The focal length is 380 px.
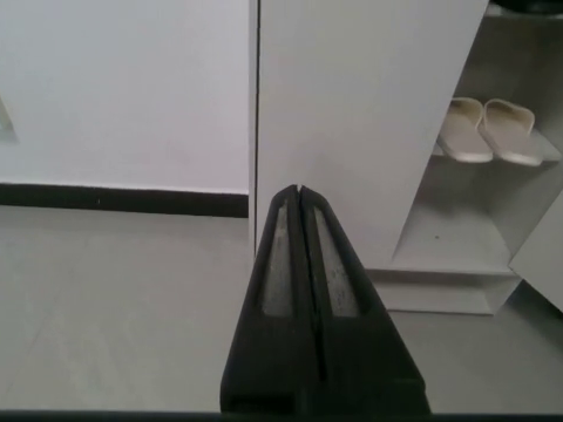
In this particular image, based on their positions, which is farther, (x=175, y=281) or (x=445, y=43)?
(x=175, y=281)

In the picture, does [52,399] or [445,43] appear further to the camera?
[52,399]

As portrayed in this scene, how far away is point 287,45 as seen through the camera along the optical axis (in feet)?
1.308

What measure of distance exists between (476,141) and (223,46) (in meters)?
0.423

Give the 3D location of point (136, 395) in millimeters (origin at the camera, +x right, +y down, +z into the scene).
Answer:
(-231, 294, 595)

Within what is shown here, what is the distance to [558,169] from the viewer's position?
576mm

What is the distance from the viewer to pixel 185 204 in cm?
84.4

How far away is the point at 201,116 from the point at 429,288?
55.0 centimetres

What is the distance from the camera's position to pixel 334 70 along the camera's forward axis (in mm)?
420

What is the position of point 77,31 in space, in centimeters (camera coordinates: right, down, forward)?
(-33.7, -29.7, 62.1)

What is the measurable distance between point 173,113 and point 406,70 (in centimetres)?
44.9

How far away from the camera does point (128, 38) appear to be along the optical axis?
0.629 metres

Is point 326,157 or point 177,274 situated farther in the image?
point 177,274

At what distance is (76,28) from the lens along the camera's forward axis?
2.033 feet

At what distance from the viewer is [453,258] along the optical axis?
2.214 ft

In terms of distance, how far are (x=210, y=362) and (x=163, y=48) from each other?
21.10 inches

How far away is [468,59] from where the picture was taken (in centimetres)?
65.6

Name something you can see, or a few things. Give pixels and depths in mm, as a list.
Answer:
- white slippers (492, 129): 591 mm
